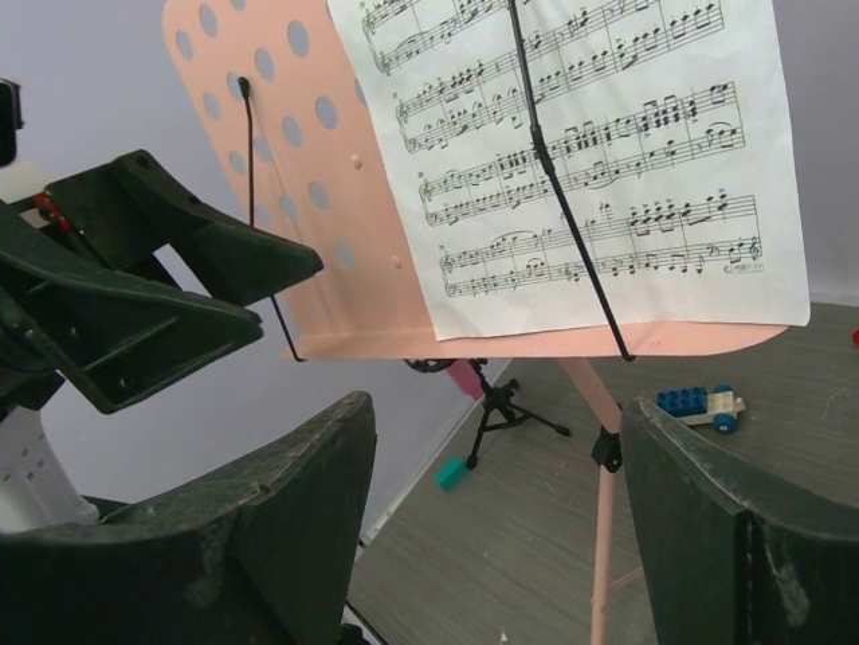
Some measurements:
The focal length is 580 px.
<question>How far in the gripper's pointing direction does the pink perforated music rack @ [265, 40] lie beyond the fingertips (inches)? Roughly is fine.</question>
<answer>11 inches</answer>
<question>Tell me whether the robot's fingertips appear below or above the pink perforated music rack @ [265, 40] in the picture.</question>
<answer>below</answer>
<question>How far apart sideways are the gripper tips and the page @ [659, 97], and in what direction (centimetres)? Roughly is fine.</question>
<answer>right by 6 centimetres</answer>
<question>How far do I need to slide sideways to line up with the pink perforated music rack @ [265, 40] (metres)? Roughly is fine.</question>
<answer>left by 0.14 metres</answer>
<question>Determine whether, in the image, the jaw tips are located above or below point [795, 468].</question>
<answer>above</answer>
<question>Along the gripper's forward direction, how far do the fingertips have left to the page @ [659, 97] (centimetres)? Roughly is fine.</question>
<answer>13 centimetres</answer>
